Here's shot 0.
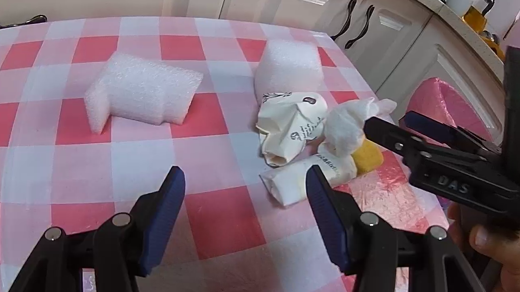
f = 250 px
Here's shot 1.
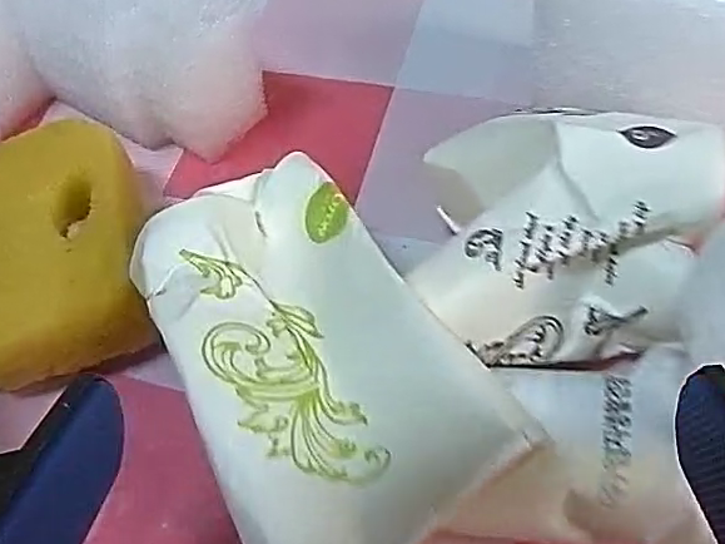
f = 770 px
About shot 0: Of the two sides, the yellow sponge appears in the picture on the right.
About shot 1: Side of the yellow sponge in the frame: left.
